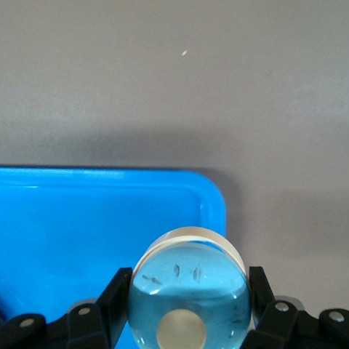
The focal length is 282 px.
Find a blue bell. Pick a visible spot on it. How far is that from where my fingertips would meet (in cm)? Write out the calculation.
Where the fingertips would meet: pixel (190, 278), depth ≈ 16.4 cm
Blue bell: pixel (190, 291), depth ≈ 11.4 cm
Ahead = object depth - fingertip depth = 11.4 - 16.4 = -5.0 cm
Right of the fingertips ≈ 0.3 cm
Down from the fingertips ≈ -1.3 cm
Total distance = sqrt(ahead^2 + right^2 + down^2) = sqrt((-5.0)^2 + 0.3^2 + (-1.3)^2) = 5.2 cm
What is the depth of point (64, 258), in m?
0.30
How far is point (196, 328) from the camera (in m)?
0.11
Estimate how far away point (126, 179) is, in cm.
24.8
